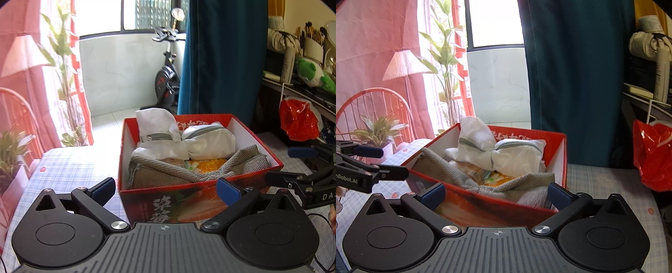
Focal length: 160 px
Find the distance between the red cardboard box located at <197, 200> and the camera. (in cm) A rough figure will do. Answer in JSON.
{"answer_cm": 24}

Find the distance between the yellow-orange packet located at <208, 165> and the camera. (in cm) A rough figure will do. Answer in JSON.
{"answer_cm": 36}

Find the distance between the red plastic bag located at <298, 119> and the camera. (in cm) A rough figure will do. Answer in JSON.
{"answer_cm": 35}

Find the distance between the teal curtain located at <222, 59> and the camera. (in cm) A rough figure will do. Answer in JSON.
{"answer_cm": 42}

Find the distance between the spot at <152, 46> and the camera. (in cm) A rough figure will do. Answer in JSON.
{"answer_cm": 174}

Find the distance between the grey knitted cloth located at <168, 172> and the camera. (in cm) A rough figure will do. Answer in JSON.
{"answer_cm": 25}

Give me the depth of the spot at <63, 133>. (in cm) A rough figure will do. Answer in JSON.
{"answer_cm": 61}

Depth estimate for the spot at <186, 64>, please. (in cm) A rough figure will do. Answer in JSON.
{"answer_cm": 44}

